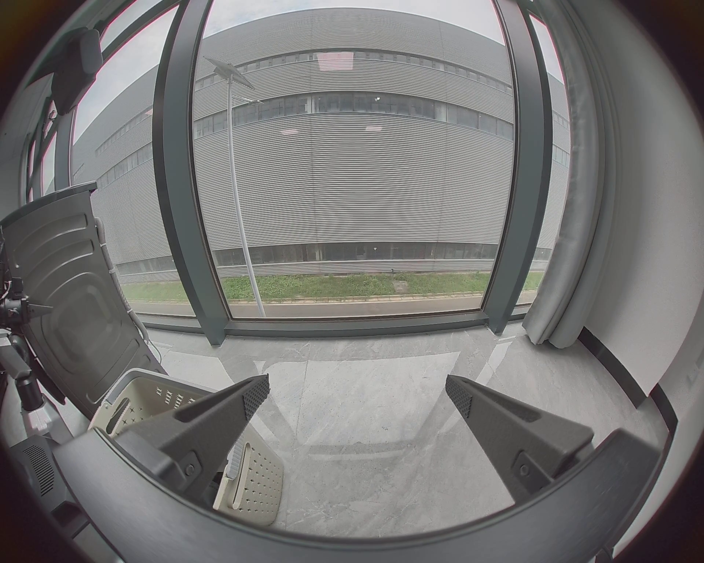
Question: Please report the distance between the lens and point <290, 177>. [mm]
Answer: approx. 660mm

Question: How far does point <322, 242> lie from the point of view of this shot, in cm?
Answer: approx. 78.6cm

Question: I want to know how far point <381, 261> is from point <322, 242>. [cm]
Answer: approx. 27.0cm

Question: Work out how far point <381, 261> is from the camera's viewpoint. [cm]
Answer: approx. 84.0cm

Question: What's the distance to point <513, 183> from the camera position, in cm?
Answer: approx. 66.7cm

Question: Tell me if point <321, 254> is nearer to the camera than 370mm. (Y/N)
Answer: N

